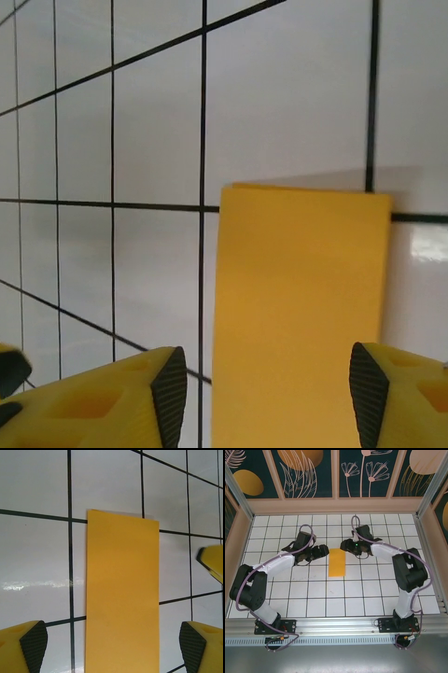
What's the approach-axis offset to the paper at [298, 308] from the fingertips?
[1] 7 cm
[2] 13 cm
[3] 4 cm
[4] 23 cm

[1] 7 cm

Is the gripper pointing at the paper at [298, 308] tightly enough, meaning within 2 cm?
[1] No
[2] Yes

[1] No

